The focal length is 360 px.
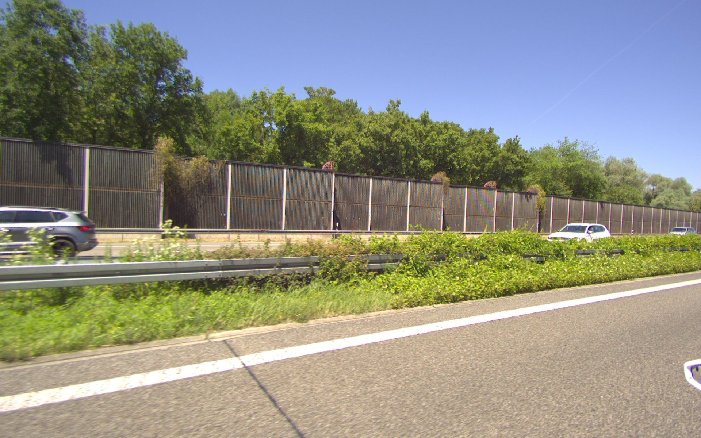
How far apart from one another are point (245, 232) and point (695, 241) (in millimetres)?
26300

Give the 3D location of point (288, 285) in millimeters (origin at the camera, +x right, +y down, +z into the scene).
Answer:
(-1249, 1183, 6950)

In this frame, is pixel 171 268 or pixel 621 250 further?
pixel 621 250

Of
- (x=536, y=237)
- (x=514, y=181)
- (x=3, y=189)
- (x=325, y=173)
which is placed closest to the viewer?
(x=536, y=237)

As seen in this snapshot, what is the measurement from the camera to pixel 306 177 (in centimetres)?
2813

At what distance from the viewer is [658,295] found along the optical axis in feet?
26.0

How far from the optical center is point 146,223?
12.2m

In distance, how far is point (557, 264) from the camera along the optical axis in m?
10.1

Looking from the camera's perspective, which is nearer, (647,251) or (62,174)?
(647,251)

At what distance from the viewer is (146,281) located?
19.2ft

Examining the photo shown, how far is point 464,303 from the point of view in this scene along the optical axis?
6655mm

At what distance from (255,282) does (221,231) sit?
20.7 m

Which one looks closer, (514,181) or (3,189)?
(3,189)

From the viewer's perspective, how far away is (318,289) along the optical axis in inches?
265

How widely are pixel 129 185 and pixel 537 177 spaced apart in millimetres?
47677

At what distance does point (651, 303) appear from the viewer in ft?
23.2

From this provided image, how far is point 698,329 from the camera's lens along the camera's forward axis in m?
5.41

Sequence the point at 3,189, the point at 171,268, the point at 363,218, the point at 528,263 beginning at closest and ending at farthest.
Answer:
the point at 171,268
the point at 528,263
the point at 3,189
the point at 363,218

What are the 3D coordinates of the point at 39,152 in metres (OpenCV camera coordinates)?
(-17.63, -3.72, 20.23)

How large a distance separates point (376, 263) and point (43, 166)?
2234 cm

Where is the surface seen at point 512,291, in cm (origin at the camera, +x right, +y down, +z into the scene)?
(363, 152, 818)

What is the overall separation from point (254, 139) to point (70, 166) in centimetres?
1179

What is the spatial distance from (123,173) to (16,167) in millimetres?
5040
